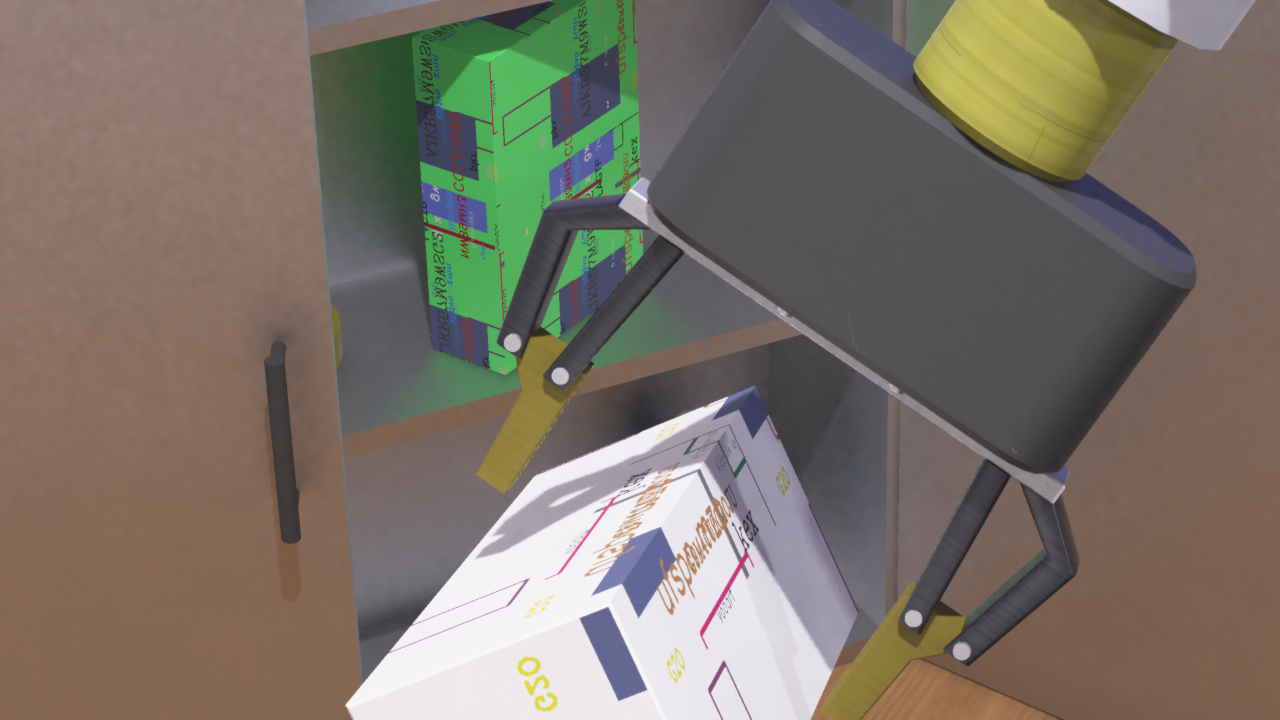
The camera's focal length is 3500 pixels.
In this image, is point 794,664 over 20 inches away from the camera? -> yes
Between the box at 636,591 and point 371,389, how far is it? -> approx. 53.9 inches
What's the range from the camera to the box at 636,591? -> approx. 33.0 inches
Identify whichever of point 822,562 and point 267,645 lies farther from the camera. -> point 267,645
I'd like the distance from the camera to point 553,495. -> approx. 38.7 inches
What distance is point 1270,441 from the camera at? -> approx. 84.4 inches
